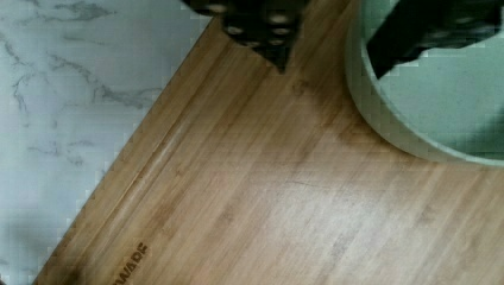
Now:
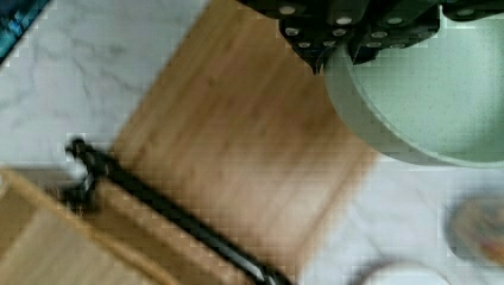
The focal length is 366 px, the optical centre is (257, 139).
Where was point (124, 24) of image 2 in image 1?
out of view
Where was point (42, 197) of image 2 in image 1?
out of view
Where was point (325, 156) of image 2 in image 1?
out of view
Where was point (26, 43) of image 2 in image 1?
out of view
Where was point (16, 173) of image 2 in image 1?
out of view
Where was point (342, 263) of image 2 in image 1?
out of view
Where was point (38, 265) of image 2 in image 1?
out of view
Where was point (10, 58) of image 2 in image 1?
out of view
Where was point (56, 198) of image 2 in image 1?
out of view
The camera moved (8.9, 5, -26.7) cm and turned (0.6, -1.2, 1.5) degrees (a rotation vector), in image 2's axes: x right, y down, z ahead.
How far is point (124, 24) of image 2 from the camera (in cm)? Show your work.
Match in image 1: out of view, so can't triangulate
Estimated depth ~ 50.3 cm
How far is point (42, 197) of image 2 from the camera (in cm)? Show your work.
Match in image 1: out of view, so can't triangulate
Estimated depth ~ 36.5 cm
